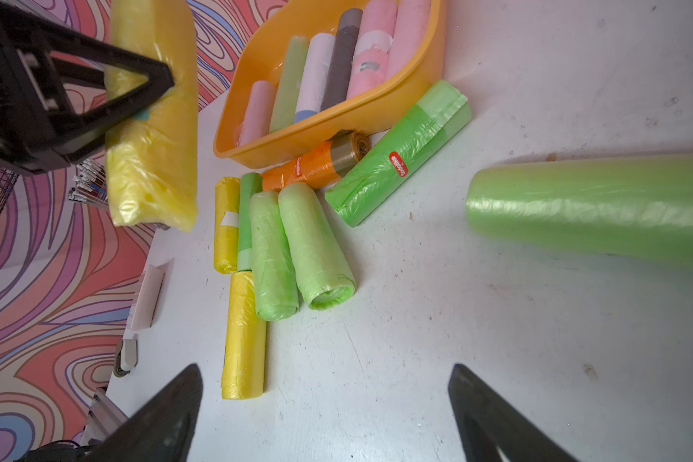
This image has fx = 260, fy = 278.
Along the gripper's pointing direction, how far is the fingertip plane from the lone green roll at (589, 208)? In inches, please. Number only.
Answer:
2.9
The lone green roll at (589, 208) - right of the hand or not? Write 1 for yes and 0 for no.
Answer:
1
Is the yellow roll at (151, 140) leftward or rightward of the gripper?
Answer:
left
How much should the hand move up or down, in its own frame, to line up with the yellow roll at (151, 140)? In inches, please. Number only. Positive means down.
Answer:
-2.3
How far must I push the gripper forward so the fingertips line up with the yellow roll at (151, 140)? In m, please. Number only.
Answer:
0.129
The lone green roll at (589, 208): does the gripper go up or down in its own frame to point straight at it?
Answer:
up
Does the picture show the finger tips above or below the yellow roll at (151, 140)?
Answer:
below
